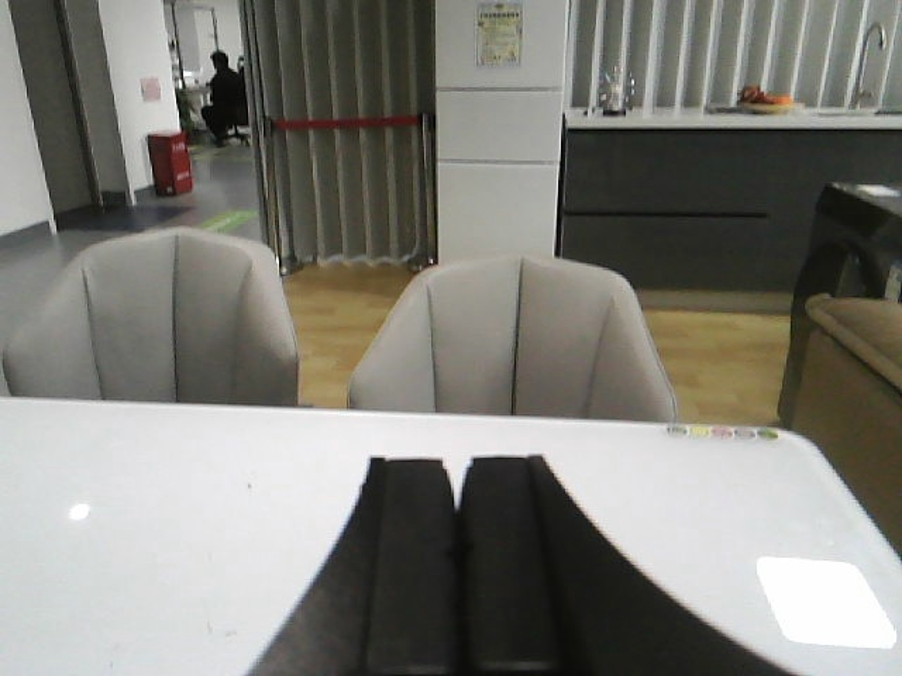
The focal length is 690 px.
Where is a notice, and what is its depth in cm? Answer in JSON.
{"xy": [509, 41], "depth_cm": 304.8}
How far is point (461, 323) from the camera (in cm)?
109.3
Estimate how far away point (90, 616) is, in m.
0.615
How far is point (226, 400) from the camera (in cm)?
124.3
